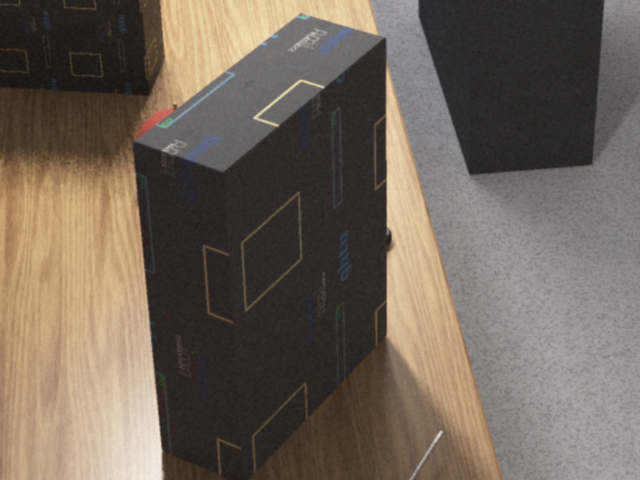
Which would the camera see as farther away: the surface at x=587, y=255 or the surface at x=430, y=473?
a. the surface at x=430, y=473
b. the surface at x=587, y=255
b
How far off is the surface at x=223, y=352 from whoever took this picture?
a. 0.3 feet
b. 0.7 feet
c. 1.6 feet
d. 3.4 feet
d
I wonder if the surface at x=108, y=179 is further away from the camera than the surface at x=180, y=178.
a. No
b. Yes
b
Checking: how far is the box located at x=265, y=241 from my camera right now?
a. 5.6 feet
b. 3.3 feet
b
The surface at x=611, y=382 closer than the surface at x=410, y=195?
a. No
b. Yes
a
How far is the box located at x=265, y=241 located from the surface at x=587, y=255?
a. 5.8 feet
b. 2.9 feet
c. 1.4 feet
a
